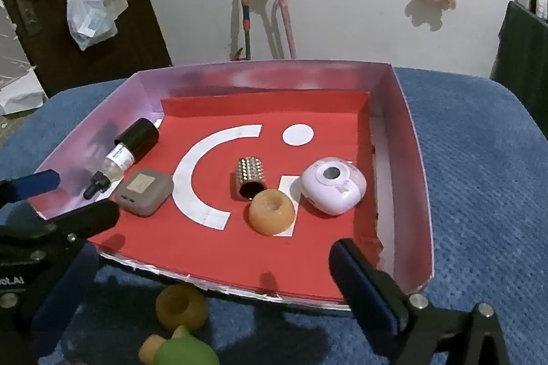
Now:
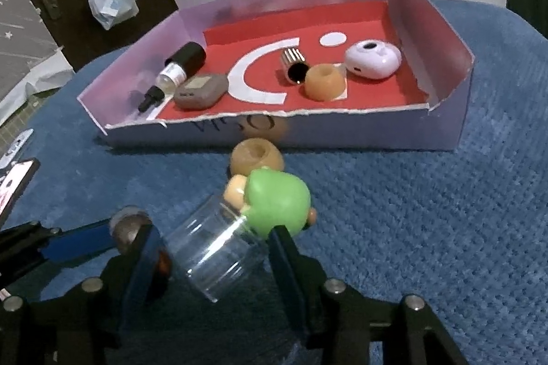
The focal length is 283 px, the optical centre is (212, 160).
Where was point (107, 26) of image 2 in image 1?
[83, 47]
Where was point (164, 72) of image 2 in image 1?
[111, 156]
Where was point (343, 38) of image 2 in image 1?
[309, 135]
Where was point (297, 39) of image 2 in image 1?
[259, 127]
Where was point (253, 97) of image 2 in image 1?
[195, 212]
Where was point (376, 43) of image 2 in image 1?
[340, 167]
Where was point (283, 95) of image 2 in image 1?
[226, 216]
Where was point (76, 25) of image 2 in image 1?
[52, 42]
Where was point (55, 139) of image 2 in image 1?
hidden
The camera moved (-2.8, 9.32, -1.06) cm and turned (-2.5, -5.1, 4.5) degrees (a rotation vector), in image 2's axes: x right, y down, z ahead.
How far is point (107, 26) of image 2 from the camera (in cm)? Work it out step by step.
In image 1: (83, 47)
Lens distortion: too large to triangulate
Estimated depth ~ 101.5 cm
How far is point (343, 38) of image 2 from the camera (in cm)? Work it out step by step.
In image 1: (309, 135)
Lens distortion: too large to triangulate
Estimated depth ~ 27.6 cm
